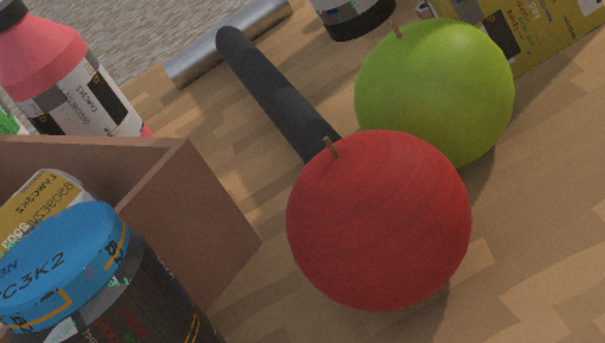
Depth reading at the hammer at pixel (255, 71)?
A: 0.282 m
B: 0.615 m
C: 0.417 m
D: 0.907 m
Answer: B
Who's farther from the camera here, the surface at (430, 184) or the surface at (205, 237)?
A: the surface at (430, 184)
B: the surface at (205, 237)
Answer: B
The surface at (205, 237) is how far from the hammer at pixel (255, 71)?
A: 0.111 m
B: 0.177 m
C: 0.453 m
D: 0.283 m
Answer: B
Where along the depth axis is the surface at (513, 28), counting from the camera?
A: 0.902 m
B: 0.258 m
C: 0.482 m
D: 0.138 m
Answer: C
